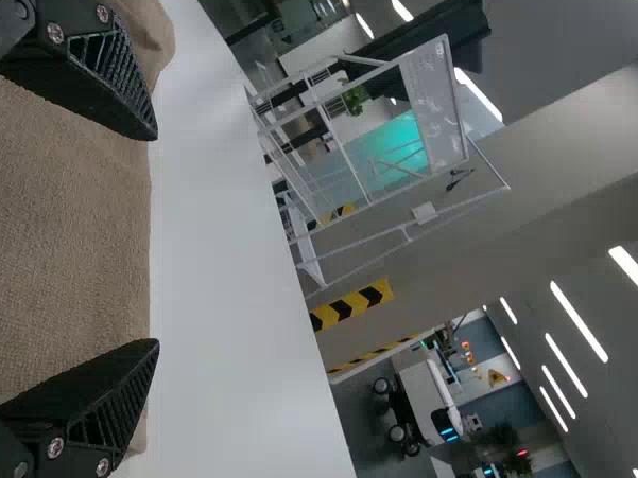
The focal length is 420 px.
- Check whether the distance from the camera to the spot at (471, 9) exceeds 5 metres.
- No.
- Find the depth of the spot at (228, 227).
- 0.487 metres.
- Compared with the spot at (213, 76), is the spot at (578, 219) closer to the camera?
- No.
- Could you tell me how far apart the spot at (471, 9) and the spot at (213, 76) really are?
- 1.924 metres.
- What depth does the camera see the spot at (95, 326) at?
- 0.208 metres.
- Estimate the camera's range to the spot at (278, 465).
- 0.340 metres.
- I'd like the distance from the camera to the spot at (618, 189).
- 2.147 metres.
